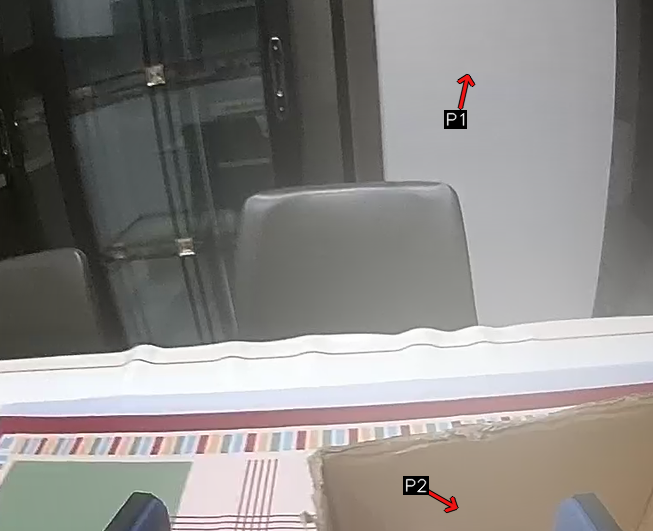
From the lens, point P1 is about 117.5 centimetres away.
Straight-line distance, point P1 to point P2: 111.2 centimetres.
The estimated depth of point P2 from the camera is 27.0 centimetres.
